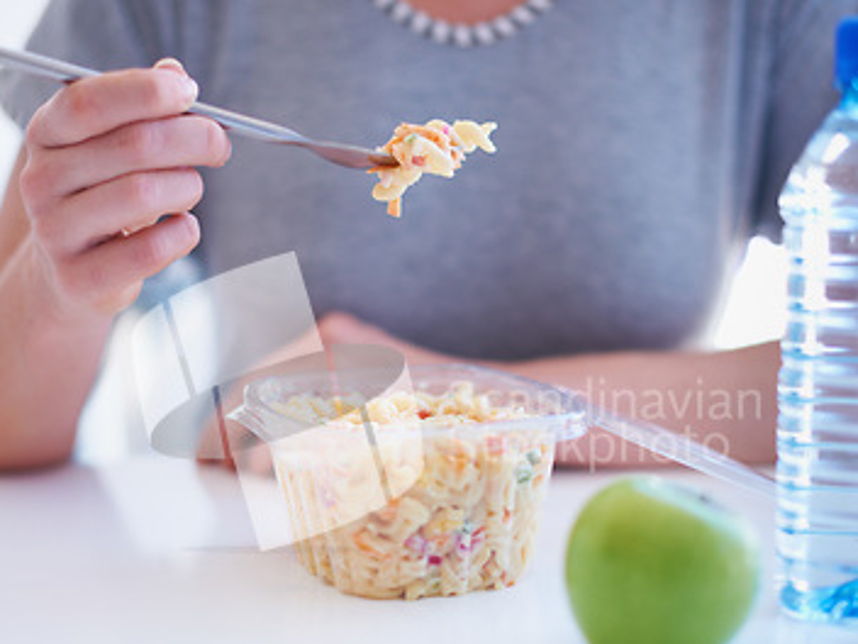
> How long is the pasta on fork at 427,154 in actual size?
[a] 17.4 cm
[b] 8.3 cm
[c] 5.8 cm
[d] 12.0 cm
c
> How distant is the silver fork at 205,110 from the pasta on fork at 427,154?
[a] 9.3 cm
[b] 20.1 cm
a
